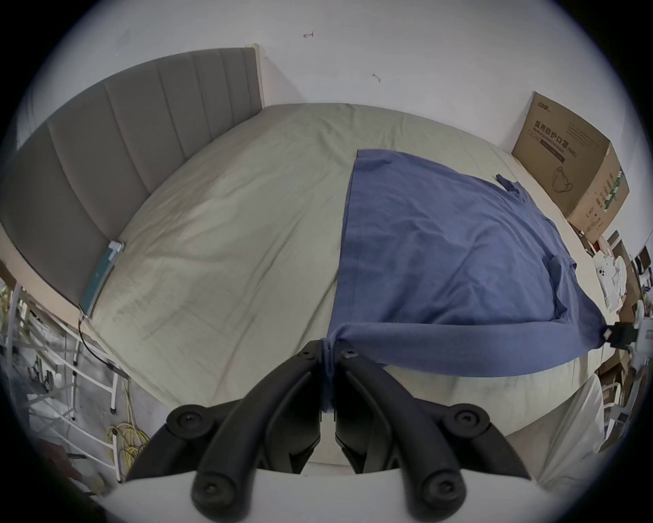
(1) Please determine how far apart the point at column 209, row 222 and the point at column 192, row 179 are. Measure in cm.
Solution: 19.3
(2) Along the viewing direction, how far away is the point at column 209, row 222? Measure in cm.
Solution: 25.8
(3) Distance of the point at column 475, row 160 relative to the point at column 311, row 176? Measure in cm.
Solution: 55.3
(4) Could you check if the point at column 167, row 302 is closer to the camera than 10 cm? Answer yes or no.
Solution: No.
(5) Looking at this photo, what's the depth of the point at column 311, row 176? Measure in cm.
Solution: 32.1
(6) Please report the distance between the lens and the point at column 192, row 179. Measure in cm.
Solution: 34.2
(7) Kindly provide the distance between the point at column 300, row 278 and the point at column 167, row 302. Measure in cm.
Solution: 17.2
(8) What's the depth to the point at column 322, row 183? Measure in cm.
Solution: 30.7
